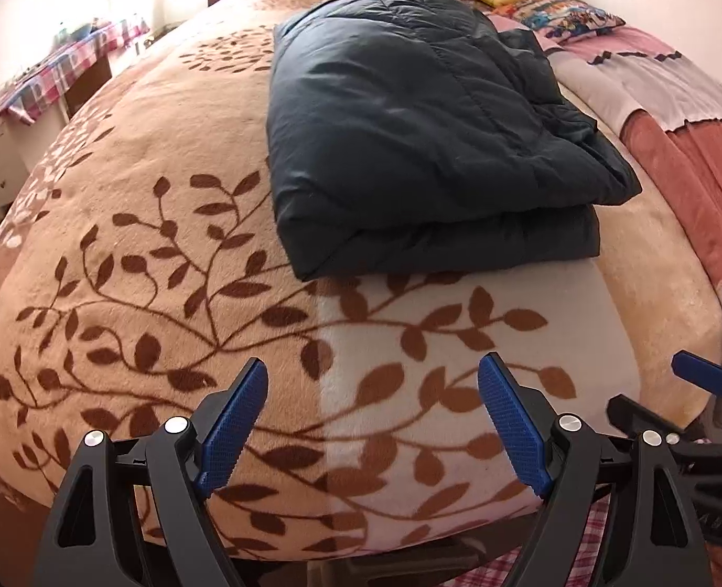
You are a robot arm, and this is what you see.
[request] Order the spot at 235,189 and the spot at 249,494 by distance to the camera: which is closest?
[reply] Weighing the spot at 235,189 against the spot at 249,494 for camera distance, the nearer is the spot at 249,494.
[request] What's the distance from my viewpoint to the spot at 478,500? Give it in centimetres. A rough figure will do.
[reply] From the look of it, the spot at 478,500 is 16 centimeters from the camera.
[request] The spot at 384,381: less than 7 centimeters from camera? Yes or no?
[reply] No.
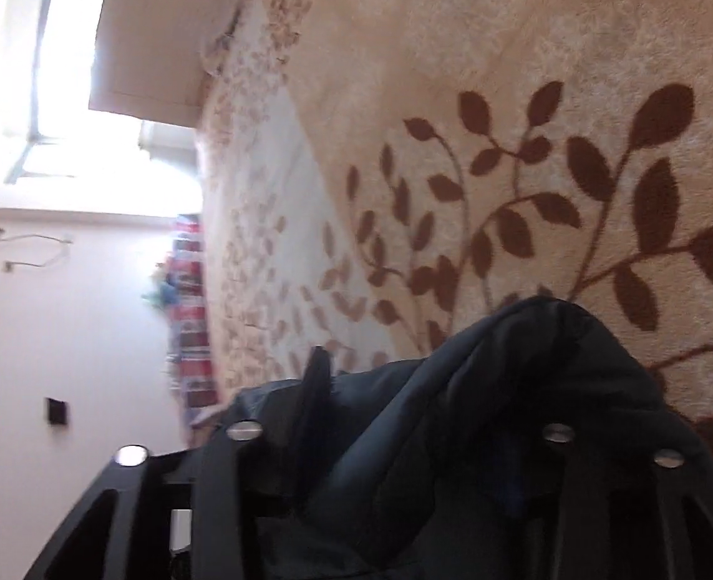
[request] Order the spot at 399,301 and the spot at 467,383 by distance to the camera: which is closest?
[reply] Weighing the spot at 399,301 against the spot at 467,383 for camera distance, the nearer is the spot at 467,383.
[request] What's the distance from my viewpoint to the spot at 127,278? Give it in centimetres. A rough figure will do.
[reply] From the look of it, the spot at 127,278 is 221 centimeters from the camera.
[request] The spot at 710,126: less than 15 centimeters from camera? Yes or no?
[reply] Yes.
